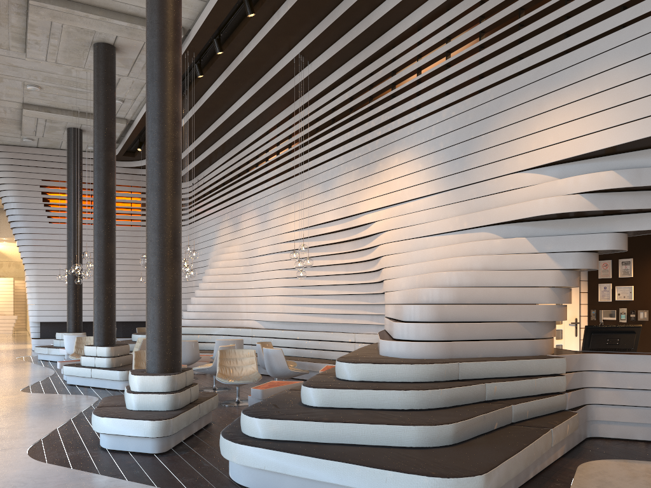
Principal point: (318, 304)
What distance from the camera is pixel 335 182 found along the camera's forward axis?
9.50 m

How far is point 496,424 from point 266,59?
782cm

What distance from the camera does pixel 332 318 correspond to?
10.7 metres

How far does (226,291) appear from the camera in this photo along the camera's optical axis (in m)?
13.4

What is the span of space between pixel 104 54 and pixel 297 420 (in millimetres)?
8377

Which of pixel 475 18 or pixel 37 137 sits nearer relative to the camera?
pixel 475 18

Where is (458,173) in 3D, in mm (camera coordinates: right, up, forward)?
(1718, 1610, 6894)

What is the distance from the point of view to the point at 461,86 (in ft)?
22.8

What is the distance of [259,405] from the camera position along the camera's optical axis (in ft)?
16.2

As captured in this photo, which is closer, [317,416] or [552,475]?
[317,416]

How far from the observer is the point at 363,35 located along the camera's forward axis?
27.2ft

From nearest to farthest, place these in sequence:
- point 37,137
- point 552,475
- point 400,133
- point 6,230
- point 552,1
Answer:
1. point 552,475
2. point 552,1
3. point 400,133
4. point 37,137
5. point 6,230

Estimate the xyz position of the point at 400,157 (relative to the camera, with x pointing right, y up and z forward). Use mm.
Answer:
(1149, 2078, 7933)

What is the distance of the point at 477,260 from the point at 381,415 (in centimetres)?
253

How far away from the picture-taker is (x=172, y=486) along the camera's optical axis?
4439 mm

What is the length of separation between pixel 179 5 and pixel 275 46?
362cm

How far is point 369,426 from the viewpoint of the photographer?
4190 millimetres

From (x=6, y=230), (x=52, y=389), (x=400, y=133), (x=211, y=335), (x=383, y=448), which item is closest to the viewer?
(x=383, y=448)

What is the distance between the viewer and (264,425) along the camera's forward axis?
14.3 feet

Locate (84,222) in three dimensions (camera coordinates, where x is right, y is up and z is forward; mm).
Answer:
(-7256, 2559, 17372)

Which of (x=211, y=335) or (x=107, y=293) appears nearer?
(x=107, y=293)

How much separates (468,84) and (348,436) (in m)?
4.85

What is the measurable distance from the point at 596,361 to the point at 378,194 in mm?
3914
